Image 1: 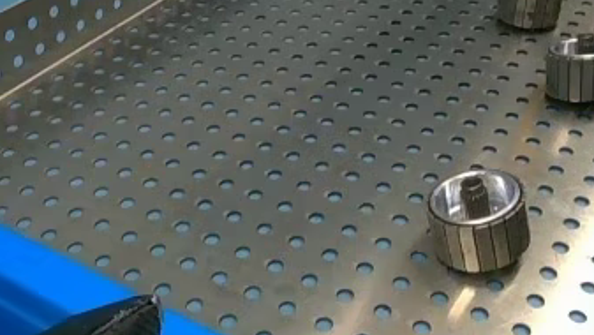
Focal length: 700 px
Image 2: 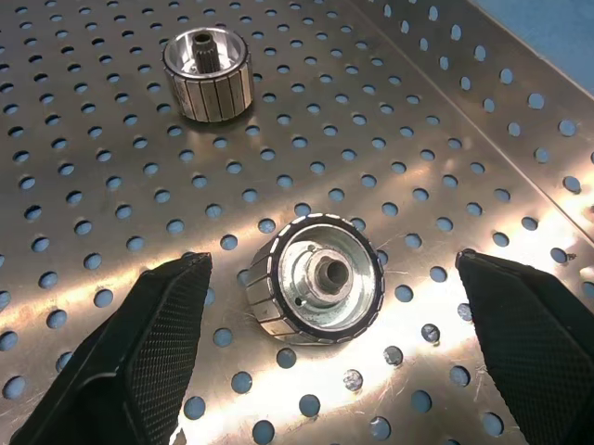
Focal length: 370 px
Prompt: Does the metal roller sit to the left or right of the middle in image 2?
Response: left

